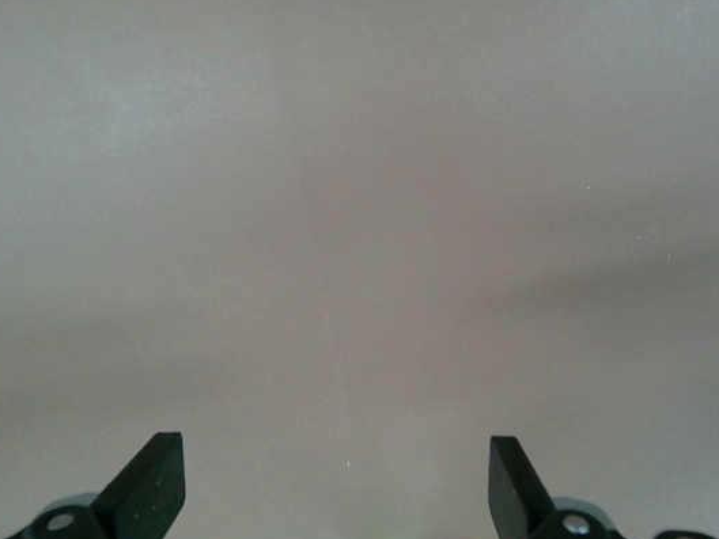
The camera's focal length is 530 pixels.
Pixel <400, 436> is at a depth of 0.637 m.
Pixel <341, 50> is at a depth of 0.525 m.
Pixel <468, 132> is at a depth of 0.540 m.
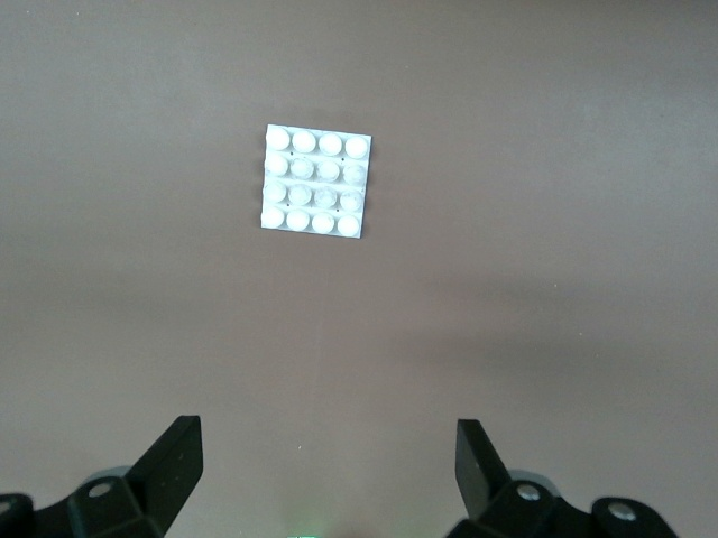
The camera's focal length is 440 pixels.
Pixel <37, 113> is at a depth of 0.534 m.
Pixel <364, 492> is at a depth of 0.651 m.
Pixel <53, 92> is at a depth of 0.528 m.
